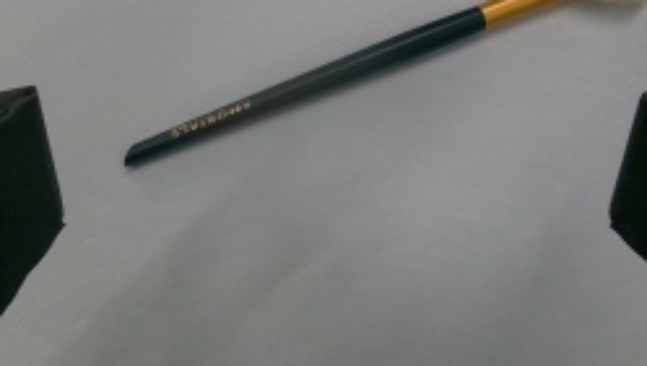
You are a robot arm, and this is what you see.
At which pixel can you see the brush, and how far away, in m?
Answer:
(x=365, y=66), 0.161 m
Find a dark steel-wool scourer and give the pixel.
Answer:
I can't tell, because I don't see any dark steel-wool scourer.
